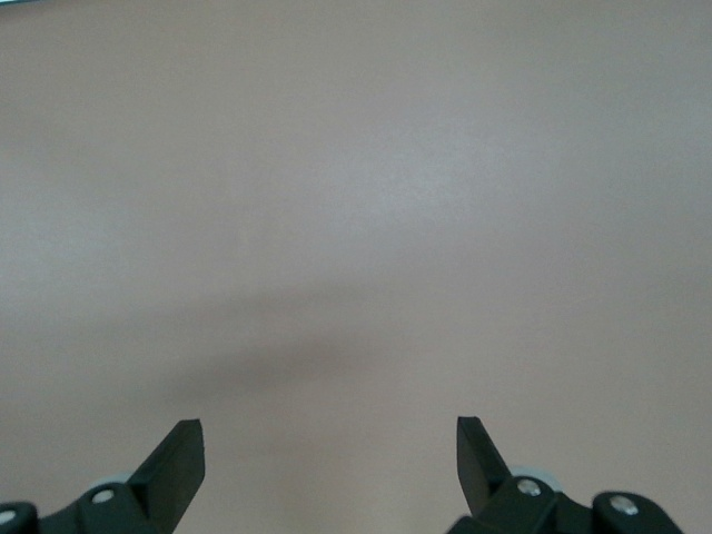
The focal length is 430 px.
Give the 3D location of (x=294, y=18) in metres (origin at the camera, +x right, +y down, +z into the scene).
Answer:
(-0.089, -0.344, 0.587)

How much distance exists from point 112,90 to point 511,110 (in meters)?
0.557

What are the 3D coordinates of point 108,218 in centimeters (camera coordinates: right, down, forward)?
(-36.0, -7.2, 61.4)

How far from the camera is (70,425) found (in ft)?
2.111

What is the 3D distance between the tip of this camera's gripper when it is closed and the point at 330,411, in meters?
0.501

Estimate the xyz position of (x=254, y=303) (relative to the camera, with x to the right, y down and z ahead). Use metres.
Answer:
(-0.152, 0.050, 0.626)

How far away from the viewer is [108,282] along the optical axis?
0.623 metres

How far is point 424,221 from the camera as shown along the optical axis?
61.2 cm

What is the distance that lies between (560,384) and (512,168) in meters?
0.324

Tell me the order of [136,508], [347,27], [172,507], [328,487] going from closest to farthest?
[136,508], [172,507], [347,27], [328,487]

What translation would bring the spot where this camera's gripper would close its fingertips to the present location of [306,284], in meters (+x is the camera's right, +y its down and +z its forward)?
(-0.065, -0.037, 0.459)

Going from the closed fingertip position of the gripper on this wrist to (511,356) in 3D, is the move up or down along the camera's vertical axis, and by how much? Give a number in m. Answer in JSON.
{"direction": "down", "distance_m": 0.069}

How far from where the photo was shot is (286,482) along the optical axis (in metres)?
0.651

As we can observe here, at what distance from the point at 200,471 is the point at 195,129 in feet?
1.821

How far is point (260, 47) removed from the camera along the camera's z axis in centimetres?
59.1

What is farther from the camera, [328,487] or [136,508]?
[328,487]

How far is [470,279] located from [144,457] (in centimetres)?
55.7

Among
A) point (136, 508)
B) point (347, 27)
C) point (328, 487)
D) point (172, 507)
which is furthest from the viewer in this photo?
point (328, 487)

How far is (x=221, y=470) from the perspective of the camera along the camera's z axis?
0.650m

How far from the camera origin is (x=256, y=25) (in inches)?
23.16

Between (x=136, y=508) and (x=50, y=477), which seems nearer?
(x=136, y=508)

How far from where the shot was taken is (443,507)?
2.140ft

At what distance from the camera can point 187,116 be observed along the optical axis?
0.600m

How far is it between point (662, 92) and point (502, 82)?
223mm

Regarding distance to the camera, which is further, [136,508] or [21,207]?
[21,207]

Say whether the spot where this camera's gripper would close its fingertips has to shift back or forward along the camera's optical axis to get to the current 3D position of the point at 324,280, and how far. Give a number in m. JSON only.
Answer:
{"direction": "forward", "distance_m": 0.459}

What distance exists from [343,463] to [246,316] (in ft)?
0.870
